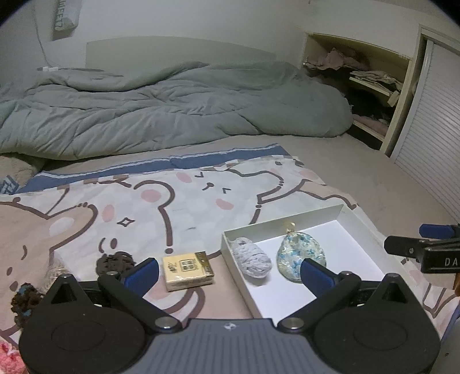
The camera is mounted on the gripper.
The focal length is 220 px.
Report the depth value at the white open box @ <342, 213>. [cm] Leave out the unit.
47.3
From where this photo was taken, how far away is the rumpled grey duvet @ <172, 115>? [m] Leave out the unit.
0.682
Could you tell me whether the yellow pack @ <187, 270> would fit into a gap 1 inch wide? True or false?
False.
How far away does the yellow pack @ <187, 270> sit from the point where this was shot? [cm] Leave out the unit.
31.4
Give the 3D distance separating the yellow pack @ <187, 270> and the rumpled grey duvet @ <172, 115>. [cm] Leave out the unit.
57.7
